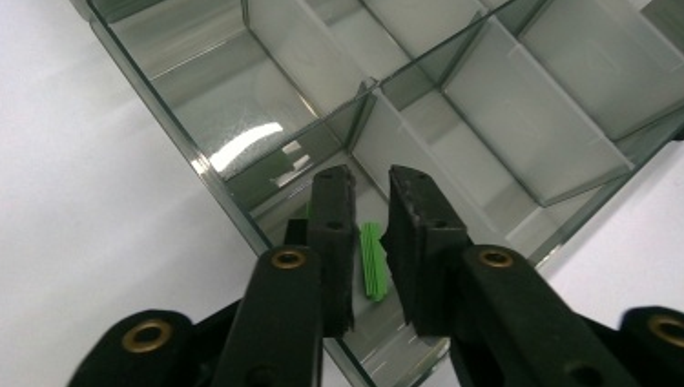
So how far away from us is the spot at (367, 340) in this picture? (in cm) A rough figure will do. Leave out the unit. 13
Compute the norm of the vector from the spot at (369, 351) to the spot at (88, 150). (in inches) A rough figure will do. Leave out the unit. 5
